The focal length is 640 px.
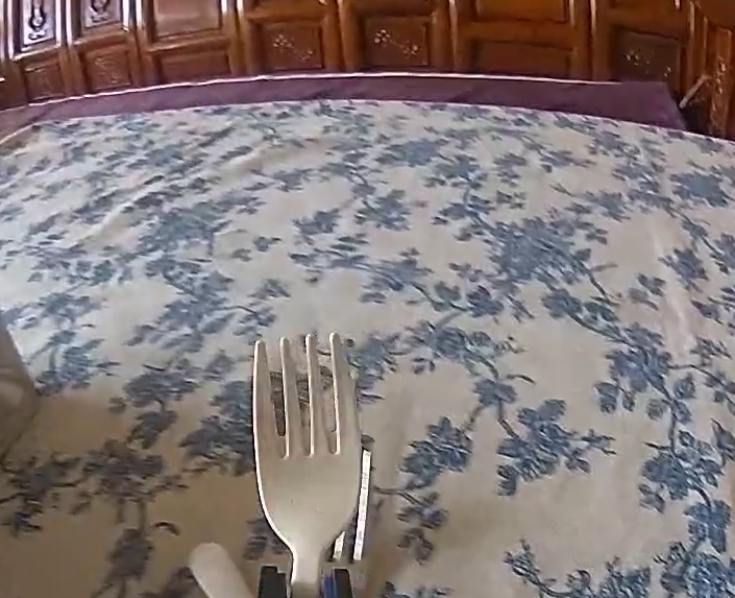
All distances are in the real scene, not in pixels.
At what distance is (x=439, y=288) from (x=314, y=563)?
0.227m

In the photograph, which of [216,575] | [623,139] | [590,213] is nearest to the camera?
[216,575]

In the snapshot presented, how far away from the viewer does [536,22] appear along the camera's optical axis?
3.703 feet

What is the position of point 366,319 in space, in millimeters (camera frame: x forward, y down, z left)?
(321, 10, 1)

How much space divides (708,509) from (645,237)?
21.7 centimetres

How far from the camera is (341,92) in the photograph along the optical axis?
3.642ft

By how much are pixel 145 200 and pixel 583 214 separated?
322mm

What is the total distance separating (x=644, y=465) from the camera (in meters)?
0.232

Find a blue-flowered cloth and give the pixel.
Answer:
[620, 376]

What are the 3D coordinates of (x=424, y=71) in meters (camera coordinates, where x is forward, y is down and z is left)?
(1.228, -0.458, -0.119)

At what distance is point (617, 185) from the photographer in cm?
45.3

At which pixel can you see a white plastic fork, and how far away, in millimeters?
(304,449), 145 millimeters

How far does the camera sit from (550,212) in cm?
41.5

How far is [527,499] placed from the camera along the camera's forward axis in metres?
0.222

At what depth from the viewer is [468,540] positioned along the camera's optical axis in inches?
8.22

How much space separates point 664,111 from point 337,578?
104.8cm

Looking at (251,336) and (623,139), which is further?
(623,139)

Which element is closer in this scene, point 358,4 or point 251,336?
point 251,336

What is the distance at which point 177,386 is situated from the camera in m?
0.287
